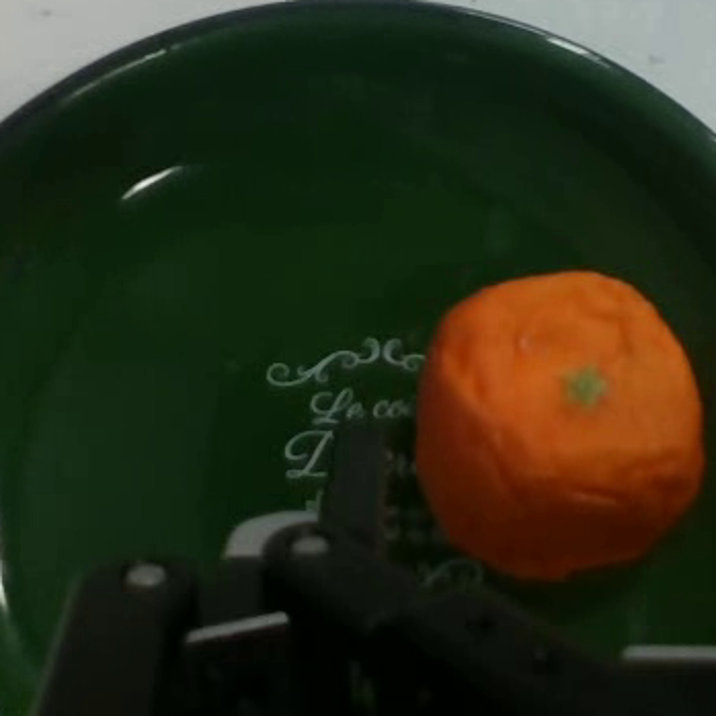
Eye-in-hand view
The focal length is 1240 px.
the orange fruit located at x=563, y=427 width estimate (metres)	0.059
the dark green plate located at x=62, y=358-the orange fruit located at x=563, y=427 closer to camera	orange fruit
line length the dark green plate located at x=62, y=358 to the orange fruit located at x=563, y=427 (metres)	0.123
